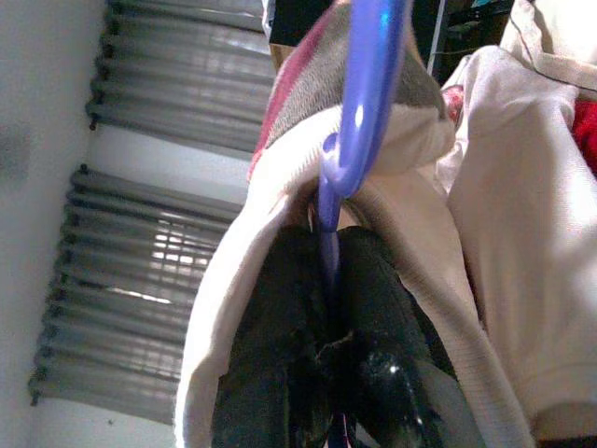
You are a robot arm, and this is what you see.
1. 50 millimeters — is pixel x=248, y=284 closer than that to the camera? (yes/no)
No.
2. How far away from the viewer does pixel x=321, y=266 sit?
74 millimeters.
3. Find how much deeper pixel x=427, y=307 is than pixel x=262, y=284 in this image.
32 millimeters.
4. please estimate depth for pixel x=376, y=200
91 millimeters.
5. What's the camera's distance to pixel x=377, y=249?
79 millimeters.
